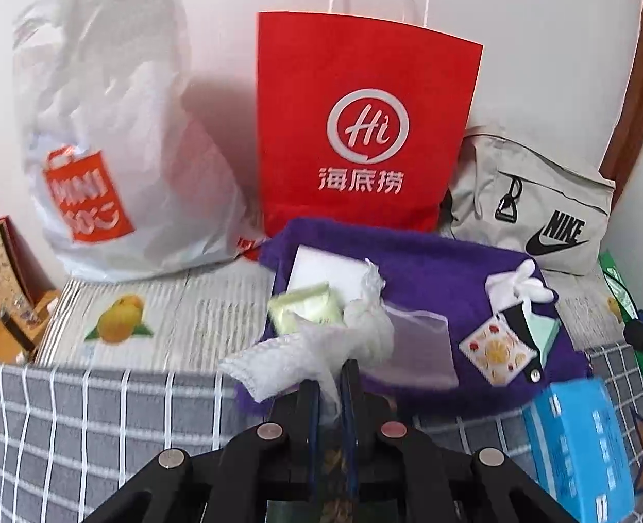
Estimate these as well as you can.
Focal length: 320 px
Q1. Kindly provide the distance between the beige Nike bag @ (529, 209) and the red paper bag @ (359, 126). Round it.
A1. 26 cm

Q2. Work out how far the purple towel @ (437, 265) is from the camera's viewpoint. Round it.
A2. 38 cm

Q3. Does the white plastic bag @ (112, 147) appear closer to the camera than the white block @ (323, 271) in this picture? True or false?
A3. True

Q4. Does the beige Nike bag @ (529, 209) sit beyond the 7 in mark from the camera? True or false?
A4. True

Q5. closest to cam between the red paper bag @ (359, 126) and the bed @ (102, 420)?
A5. The bed

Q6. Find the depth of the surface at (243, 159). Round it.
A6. 41 cm

